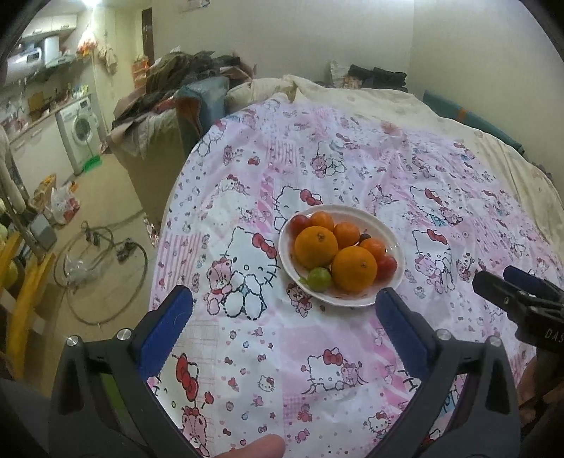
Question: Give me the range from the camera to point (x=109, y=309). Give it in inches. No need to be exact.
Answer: Roughly 26in.

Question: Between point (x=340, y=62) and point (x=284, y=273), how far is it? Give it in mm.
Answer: Close to 1709mm.

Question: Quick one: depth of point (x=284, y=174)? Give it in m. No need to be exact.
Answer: Roughly 0.47m from the viewpoint.

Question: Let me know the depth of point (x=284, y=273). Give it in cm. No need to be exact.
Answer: Depth: 29cm.

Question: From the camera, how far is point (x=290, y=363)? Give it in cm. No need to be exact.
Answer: It's about 20cm away.

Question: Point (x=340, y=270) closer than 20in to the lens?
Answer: Yep

